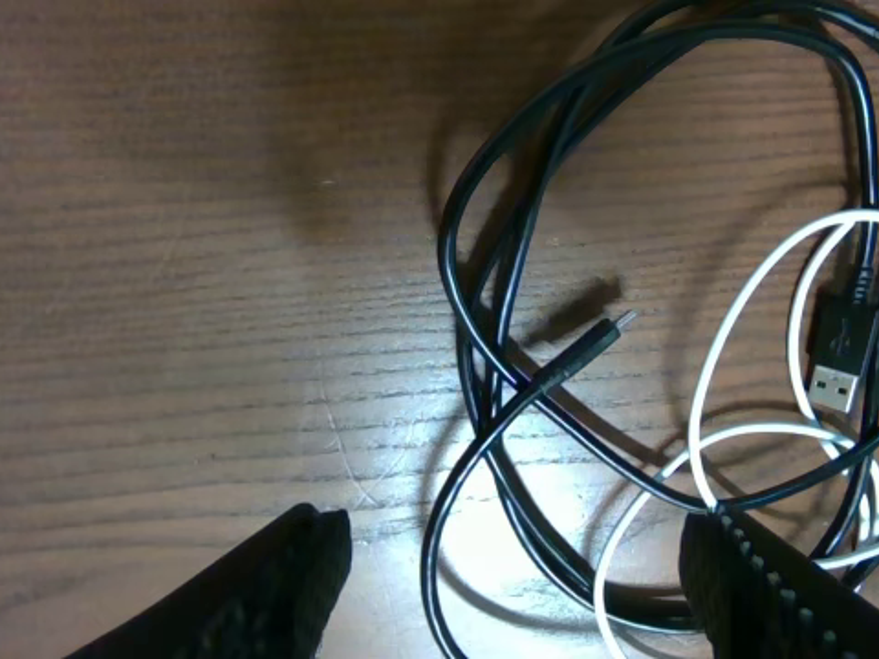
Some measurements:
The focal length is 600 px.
Prompt: Do you know how far the fingertips are from the black USB plug at [846, 319]?
A: 0.282m
B: 0.028m
C: 0.060m
D: 0.130m
Response: D

